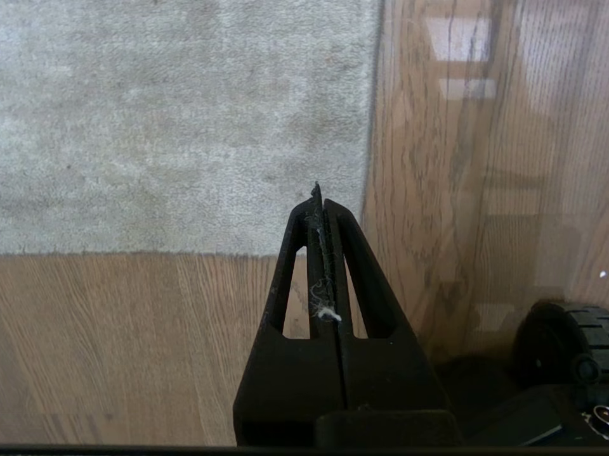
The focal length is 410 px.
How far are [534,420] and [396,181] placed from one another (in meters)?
0.267

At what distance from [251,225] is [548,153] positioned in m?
0.343

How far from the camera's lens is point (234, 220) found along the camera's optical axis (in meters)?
0.468

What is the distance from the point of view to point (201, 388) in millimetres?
597

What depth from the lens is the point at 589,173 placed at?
479 millimetres

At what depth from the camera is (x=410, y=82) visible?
436 millimetres

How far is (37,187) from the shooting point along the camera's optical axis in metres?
0.464

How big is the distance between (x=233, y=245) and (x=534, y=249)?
1.209 feet

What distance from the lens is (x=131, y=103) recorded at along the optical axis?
1.396 ft

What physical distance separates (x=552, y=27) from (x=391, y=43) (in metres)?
0.159

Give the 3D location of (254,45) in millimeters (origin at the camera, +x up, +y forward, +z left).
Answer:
(181, 406, 50)

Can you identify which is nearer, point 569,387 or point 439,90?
point 569,387

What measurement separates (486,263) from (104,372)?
553mm

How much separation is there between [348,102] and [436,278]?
0.252 m

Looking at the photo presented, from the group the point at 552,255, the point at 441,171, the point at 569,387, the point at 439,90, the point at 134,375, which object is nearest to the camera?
the point at 569,387

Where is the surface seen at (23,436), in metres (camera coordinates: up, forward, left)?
(-0.350, 0.652, 0.470)

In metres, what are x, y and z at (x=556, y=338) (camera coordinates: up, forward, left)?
(-0.127, 0.476, -0.288)

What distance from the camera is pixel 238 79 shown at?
1.372 feet

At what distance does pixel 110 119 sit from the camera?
0.432 meters

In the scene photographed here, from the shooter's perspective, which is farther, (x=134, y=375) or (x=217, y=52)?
(x=134, y=375)

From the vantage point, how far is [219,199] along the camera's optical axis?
18.20 inches

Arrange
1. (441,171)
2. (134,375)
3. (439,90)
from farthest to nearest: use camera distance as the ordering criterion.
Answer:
1. (134,375)
2. (441,171)
3. (439,90)
